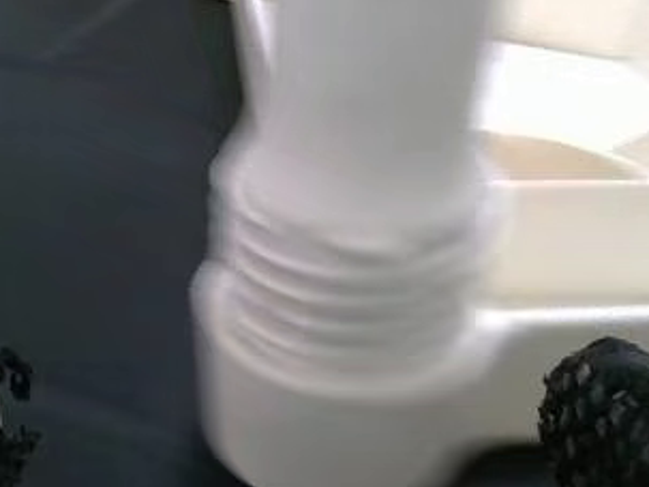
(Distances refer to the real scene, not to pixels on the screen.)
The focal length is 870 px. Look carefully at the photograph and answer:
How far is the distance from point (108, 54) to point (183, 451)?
0.230 metres

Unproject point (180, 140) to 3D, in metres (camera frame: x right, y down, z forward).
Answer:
(-0.049, -0.035, 0.295)

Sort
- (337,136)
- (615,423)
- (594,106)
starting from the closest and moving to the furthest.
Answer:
1. (615,423)
2. (337,136)
3. (594,106)

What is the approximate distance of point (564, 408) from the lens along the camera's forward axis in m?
0.097

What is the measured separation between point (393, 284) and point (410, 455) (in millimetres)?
38

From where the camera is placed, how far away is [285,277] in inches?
5.34

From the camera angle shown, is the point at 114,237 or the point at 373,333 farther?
the point at 114,237

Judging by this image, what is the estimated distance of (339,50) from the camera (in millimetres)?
120

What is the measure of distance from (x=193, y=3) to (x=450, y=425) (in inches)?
12.22

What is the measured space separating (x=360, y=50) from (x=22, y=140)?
7.91 inches

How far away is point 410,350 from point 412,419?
0.047 feet

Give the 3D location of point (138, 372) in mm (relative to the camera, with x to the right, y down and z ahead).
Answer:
(-42, 29, 193)

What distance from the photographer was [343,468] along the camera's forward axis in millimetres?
154

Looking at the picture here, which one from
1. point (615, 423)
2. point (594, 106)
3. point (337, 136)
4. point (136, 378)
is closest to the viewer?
point (615, 423)

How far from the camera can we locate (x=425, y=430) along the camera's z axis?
15.2cm

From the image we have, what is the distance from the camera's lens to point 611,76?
338 mm

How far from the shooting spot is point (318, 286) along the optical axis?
134 millimetres

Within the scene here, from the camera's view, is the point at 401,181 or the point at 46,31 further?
the point at 46,31

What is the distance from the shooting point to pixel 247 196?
0.137 m

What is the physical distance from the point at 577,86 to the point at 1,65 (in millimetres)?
220

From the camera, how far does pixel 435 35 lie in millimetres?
119

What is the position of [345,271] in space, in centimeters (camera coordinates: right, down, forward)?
(0.3, 0.4, 13.2)

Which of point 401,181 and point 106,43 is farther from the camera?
point 106,43
